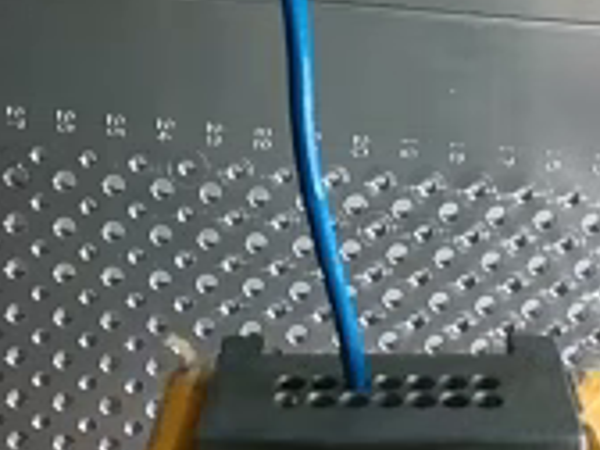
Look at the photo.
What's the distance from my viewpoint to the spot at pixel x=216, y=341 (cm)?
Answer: Looks like 47 cm.
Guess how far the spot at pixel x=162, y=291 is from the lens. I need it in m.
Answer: I'd say 0.46 m.
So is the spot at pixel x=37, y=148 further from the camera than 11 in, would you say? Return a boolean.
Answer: true
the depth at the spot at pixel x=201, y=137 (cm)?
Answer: The spot at pixel x=201, y=137 sits about 44 cm away.
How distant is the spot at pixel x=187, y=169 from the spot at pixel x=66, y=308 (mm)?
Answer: I get 82 mm.
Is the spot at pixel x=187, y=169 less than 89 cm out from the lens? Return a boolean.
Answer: true
